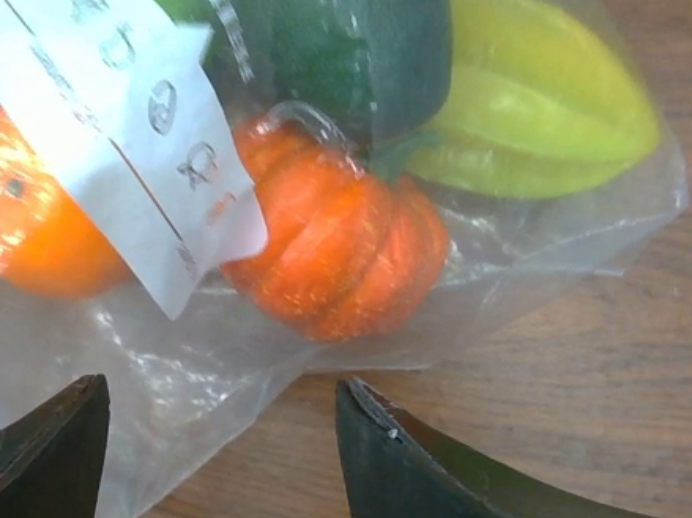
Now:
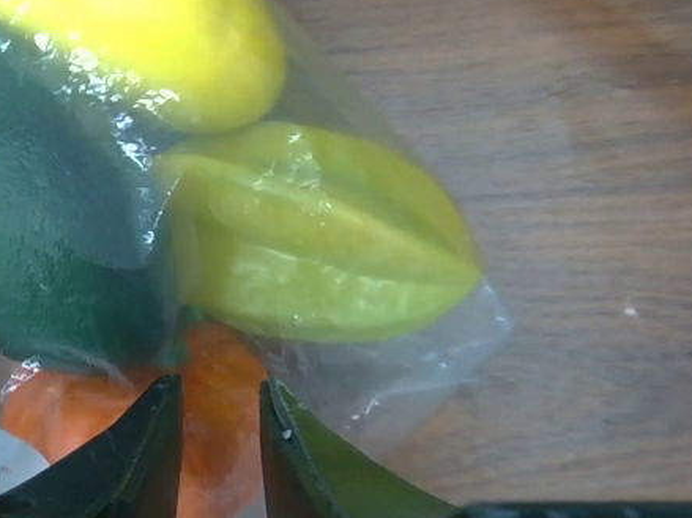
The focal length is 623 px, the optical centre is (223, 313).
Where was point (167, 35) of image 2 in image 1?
out of view
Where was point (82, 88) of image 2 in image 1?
out of view
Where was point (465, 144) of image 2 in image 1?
[652, 61]
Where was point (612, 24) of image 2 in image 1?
out of view
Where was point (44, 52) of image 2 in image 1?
out of view
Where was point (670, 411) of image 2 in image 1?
out of view
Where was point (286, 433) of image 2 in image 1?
on the gripper
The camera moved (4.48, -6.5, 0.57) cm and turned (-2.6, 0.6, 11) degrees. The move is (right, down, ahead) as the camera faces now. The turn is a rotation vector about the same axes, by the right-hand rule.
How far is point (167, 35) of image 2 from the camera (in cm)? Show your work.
In image 1: out of view, so can't triangulate
Depth by eye ≈ 14.4 cm
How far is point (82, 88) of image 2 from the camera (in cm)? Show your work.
In image 1: out of view, so can't triangulate
Depth by eye ≈ 13.9 cm
